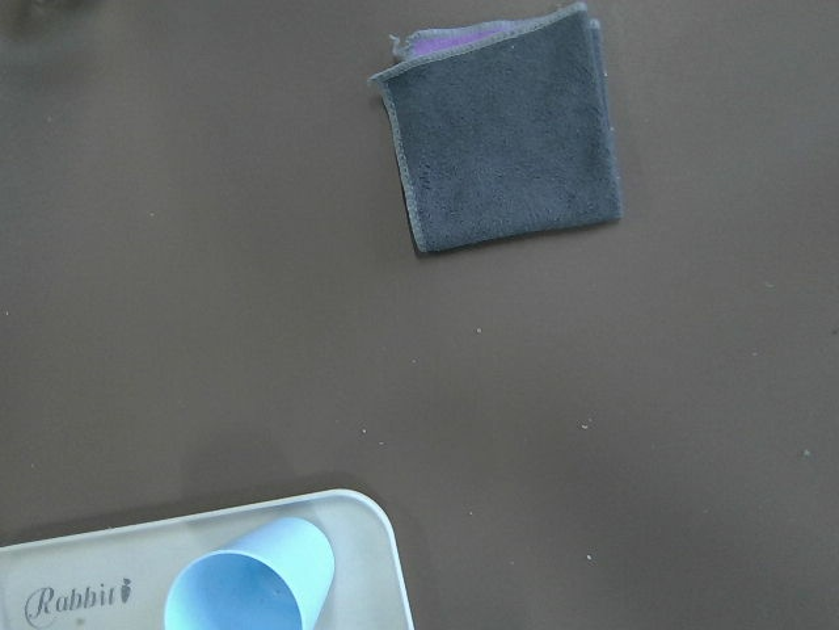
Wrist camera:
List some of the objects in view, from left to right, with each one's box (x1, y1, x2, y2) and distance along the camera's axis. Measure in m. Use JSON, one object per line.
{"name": "white tray", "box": [0, 490, 413, 630], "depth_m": 0.410}
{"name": "light blue cup", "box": [164, 518, 334, 630], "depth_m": 0.332}
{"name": "dark gray cloth", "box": [371, 3, 621, 252], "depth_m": 0.357}

